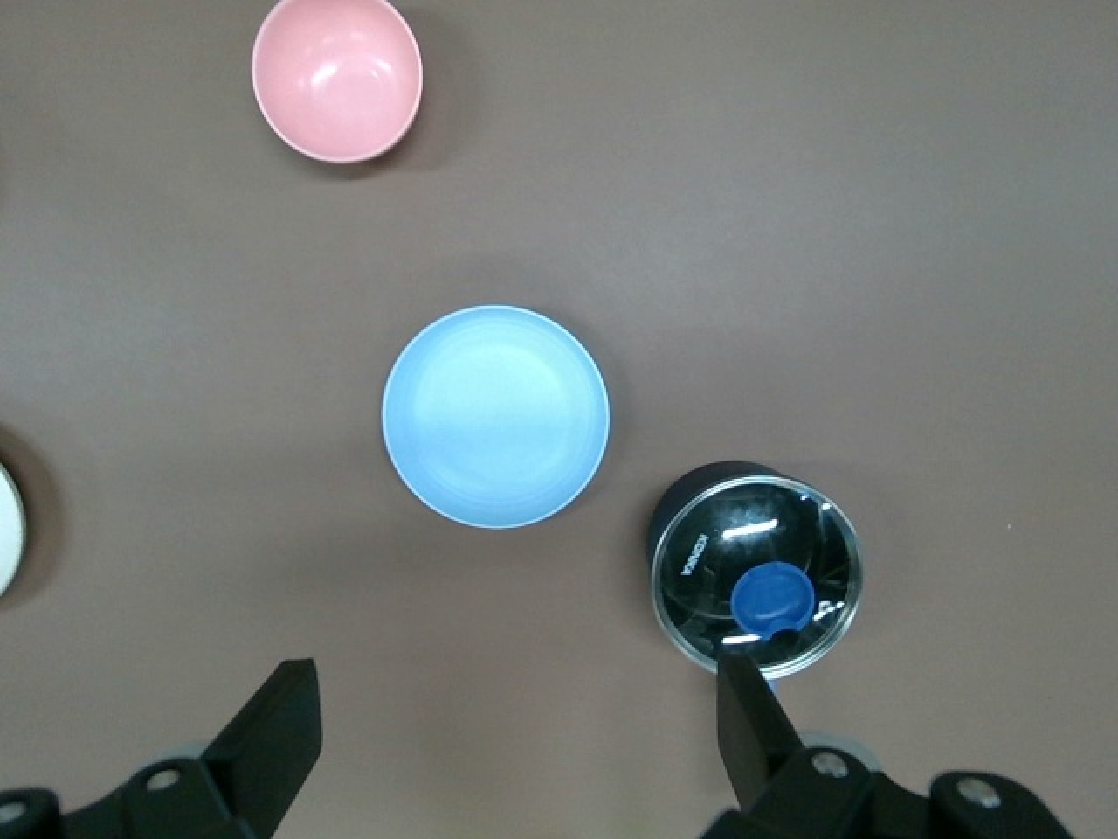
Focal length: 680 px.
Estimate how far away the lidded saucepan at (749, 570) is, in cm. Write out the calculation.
Real span ~ 16.4 cm
Edge pixels: (652, 570), (860, 570)
Span in the image = 860 - 652 = 208 px
Distance = focal length * real span / span in the image = 680 * 16.4 / 208 = 53.6 cm
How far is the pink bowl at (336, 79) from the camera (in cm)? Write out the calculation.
Real span ~ 13.9 cm
Edge pixels: (252, 82), (423, 82)
Span in the image = 423 - 252 = 171 px
Distance = focal length * real span / span in the image = 680 * 13.9 / 171 = 55.3 cm
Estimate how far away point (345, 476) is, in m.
0.62
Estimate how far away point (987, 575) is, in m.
0.63
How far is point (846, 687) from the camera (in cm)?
64.3
